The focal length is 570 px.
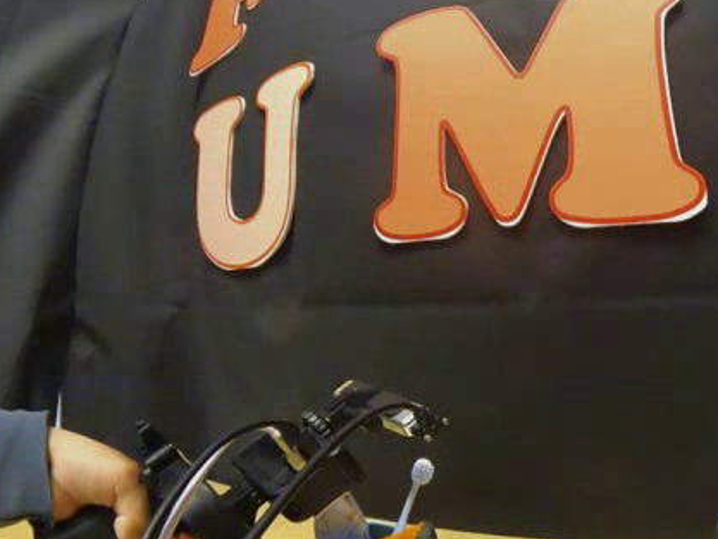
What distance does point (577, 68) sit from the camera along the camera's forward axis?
18.91 inches

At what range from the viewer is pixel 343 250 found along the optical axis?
0.665 m

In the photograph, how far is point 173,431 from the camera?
35.98 inches

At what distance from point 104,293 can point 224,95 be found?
0.443m

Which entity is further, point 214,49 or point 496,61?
point 214,49

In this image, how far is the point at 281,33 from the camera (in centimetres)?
79.1

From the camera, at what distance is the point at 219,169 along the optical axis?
2.780ft

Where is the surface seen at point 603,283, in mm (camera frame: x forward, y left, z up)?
(464, -221, -14)

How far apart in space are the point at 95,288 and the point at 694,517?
1014 mm

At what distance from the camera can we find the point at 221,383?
2.731 ft

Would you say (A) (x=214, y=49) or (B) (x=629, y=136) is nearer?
(B) (x=629, y=136)

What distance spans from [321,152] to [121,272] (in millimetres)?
500

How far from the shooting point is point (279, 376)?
29.14 inches

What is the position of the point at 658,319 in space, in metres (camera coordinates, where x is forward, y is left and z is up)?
(0.431, -0.261, -0.050)

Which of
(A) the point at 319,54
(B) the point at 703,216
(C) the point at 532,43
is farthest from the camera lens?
(A) the point at 319,54

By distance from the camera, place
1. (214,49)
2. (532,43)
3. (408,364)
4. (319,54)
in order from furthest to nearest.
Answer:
(214,49)
(319,54)
(408,364)
(532,43)

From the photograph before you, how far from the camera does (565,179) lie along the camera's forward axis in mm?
485

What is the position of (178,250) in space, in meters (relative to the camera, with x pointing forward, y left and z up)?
(0.931, 0.323, 0.039)

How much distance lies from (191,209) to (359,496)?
57.5 cm

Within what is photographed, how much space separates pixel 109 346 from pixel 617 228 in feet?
2.880

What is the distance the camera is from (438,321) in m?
0.582

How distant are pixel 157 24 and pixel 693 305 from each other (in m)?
1.173
